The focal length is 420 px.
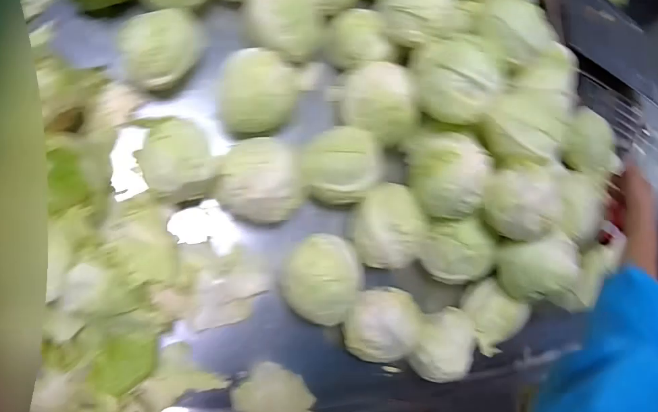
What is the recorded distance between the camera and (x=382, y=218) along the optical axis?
1.671 feet

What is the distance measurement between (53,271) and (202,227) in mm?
207

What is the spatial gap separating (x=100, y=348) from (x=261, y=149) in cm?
31.5

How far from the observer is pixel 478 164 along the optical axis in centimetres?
47.2

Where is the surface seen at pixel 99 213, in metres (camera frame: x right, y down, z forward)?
(-0.265, 0.011, 0.433)

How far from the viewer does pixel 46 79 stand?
38.4 cm

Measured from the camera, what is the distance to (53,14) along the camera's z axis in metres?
0.47

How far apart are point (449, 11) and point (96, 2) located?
489mm

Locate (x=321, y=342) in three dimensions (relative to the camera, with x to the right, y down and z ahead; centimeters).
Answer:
(-0.7, 18.2, 53.9)

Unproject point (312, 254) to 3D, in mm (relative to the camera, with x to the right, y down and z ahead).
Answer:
(-19, 56, 476)

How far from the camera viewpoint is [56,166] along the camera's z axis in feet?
1.26

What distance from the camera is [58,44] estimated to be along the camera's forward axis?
18.35 inches

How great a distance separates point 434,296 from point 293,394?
27.5 centimetres

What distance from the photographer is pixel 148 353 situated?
1.489 ft

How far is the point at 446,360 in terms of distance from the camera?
51.3cm

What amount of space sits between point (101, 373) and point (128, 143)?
31.0 centimetres

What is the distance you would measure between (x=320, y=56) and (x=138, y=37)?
0.26m

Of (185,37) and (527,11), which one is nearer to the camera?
(185,37)

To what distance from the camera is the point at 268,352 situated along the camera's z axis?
0.52 m
